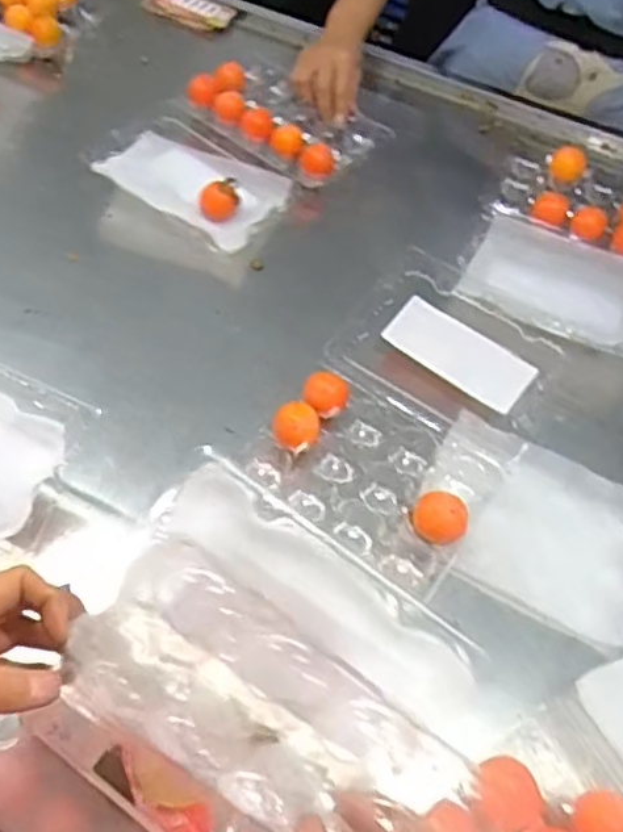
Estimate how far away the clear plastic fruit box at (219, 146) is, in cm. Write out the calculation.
Opposite edges: (90, 167), (391, 132)
True size ~ 36.7 cm
Size in pixels = sqrt((391 - 90)**2 + (167 - 132)**2) = 303 px
Focal length ~ 780 px
Depth = focal length * true size / size in pixels = 780 * 36.7 / 303 = 94.5 cm
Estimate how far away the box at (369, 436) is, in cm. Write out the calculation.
Opposite edges: (417, 249), (446, 635)
True size ~ 35.3 cm
Size in pixels = sqrt((446 - 417)**2 + (635 - 249)**2) = 387 px
Depth = focal length * true size / size in pixels = 780 * 35.3 / 387 = 71.1 cm
